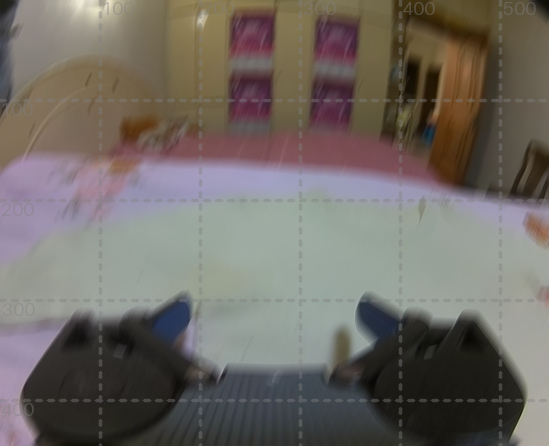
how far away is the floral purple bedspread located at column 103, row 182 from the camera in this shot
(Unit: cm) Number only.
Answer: 30.0
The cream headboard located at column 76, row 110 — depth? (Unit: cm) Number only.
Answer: 86.6
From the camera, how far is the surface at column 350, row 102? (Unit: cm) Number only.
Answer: 207.7
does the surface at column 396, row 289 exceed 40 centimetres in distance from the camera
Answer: nope
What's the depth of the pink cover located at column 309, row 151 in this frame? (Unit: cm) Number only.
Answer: 133.9
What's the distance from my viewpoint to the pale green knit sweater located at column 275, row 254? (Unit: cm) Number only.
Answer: 22.3
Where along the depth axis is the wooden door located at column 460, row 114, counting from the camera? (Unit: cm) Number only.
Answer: 213.4
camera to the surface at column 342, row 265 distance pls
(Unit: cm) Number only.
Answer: 21.8
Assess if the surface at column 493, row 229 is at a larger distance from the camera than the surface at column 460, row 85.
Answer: nope
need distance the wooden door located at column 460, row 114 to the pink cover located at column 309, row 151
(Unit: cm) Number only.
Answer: 230.1
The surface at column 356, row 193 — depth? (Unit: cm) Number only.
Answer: 32.8
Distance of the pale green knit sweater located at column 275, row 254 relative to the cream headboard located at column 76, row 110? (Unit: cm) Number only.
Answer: 133.9
